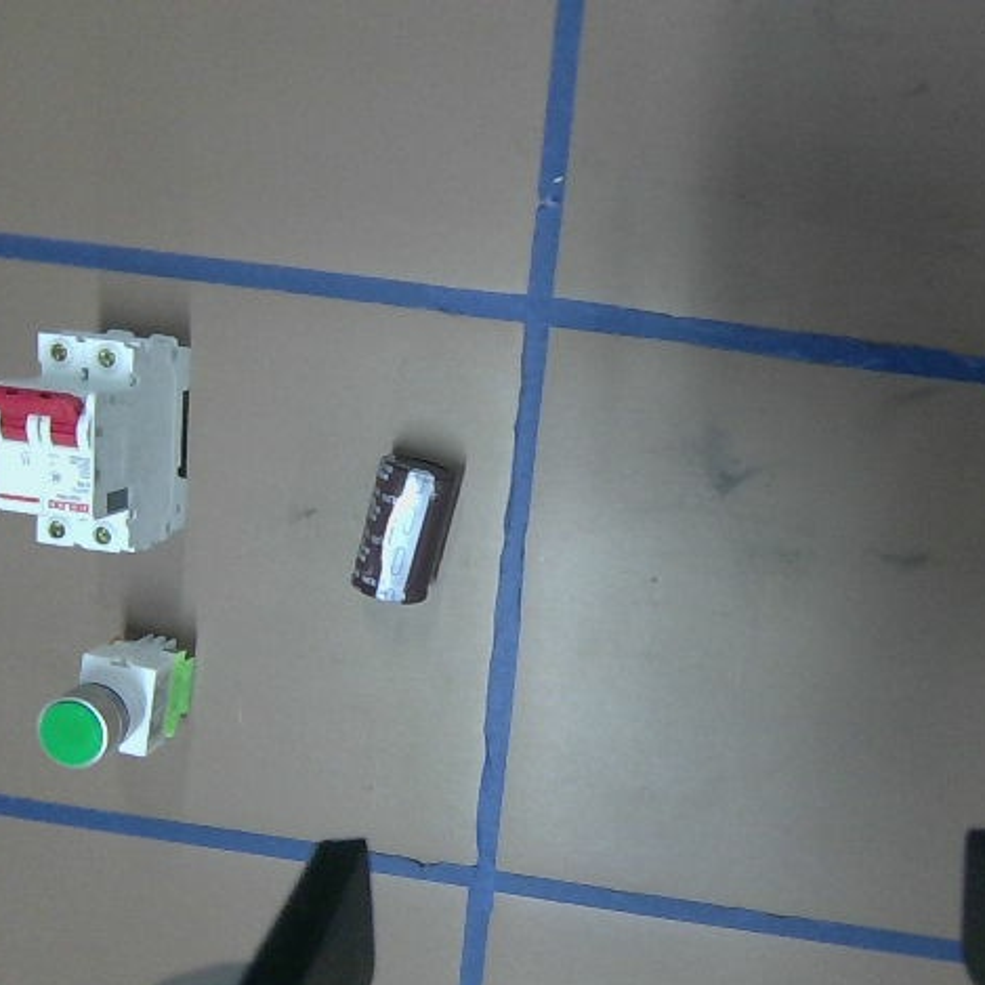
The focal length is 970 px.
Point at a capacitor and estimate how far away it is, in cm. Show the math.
Location: (412, 503)
Opposite edges: (387, 601), (422, 461)
Apparent span = √((422 - 387)² + (601 - 461)²) = 144 px
Actual span ≈ 5.4 cm
Depth = focal length · actual span / apparent span = 970 · 5.4 / 144 = 36.4 cm
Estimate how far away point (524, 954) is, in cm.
41.7
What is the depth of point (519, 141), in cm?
36.1
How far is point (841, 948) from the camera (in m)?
0.405
